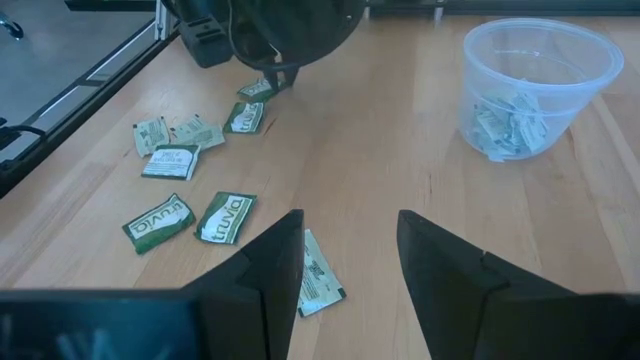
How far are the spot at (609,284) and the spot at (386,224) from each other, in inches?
The distance is about 5.8 in.
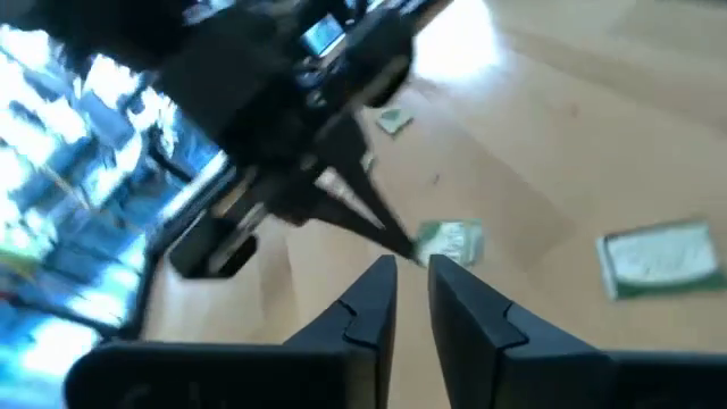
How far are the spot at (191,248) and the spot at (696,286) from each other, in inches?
The distance is about 10.3 in.
